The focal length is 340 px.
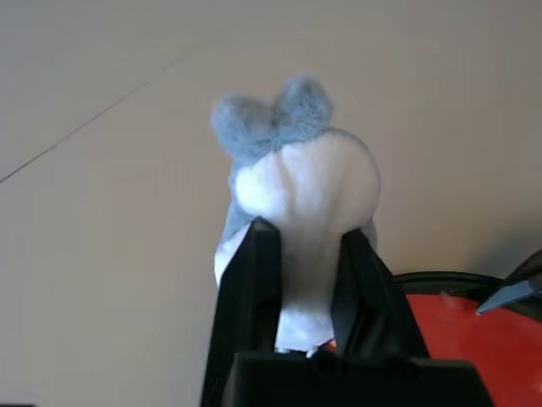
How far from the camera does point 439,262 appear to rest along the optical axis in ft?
0.689

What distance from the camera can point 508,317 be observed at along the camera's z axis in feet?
0.624

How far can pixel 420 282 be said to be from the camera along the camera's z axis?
20.6 centimetres

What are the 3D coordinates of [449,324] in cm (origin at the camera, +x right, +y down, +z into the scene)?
(10.4, 6.9, 19.3)

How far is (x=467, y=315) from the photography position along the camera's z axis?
0.637ft

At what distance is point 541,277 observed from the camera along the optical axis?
17.2cm

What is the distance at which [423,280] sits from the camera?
8.13 inches

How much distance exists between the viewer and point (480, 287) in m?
0.198

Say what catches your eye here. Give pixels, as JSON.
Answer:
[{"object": "small white-and-grey plush toy", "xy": [297, 169]}]

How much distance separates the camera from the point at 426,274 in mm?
208
